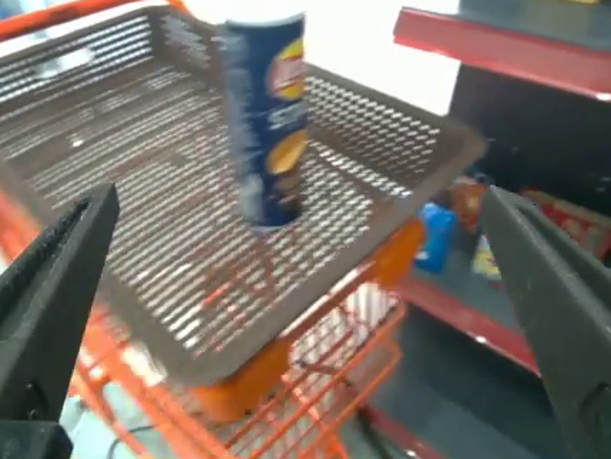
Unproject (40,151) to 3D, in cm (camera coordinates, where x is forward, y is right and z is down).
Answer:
(56.0, -33.4, -9.8)

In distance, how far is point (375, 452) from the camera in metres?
0.951

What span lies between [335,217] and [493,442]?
0.669 meters

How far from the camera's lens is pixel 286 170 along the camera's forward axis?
0.415 m

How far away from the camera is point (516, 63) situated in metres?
0.517

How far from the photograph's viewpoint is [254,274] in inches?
17.24

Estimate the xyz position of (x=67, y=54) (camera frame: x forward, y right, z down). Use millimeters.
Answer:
(598, -320, -235)

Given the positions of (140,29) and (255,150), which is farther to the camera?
(140,29)

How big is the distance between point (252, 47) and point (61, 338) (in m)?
0.281

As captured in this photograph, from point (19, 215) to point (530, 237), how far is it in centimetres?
39.2

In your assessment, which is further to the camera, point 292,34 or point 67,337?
point 292,34

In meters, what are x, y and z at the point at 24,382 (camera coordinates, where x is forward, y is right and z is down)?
(0.074, -0.047, 0.026)

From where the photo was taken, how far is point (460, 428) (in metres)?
0.925

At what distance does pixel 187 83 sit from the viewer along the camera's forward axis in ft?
2.112

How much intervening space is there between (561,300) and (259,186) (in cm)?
34.0

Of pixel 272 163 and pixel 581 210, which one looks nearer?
pixel 272 163

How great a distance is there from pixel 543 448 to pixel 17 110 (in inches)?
40.93

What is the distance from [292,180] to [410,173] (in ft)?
0.470

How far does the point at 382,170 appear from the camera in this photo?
1.717ft

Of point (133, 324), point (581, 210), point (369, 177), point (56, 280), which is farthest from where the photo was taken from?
point (581, 210)

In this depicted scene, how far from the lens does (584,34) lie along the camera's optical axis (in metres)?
0.493

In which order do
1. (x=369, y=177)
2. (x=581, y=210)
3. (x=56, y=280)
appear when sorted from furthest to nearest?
(x=581, y=210) > (x=369, y=177) > (x=56, y=280)

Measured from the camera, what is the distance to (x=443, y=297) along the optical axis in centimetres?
81.3
